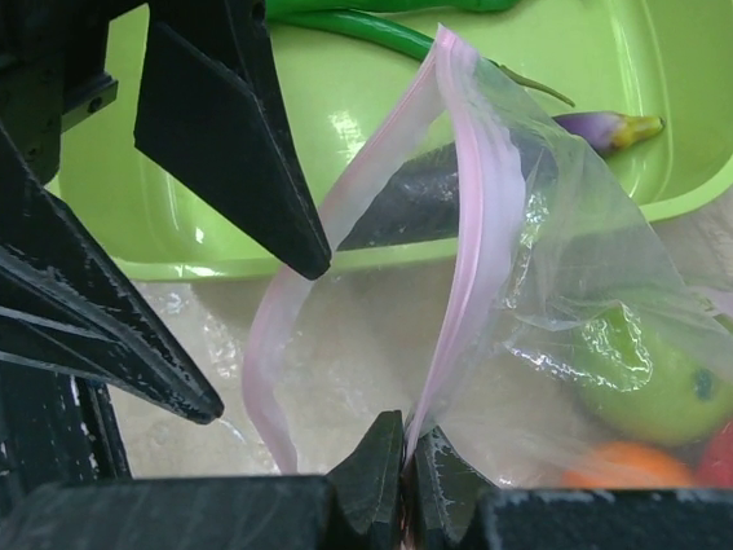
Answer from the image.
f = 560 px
How far back from the lens is point (635, 26)?

I'd say 34.2 cm.

what depth is point (168, 154) at

About 18.8 cm.

depth from camera for point (327, 423)

About 31.8 cm from the camera.

What's the difference between how far point (91, 158) is and how far point (502, 207) is from the camera?

By about 19.9 cm.

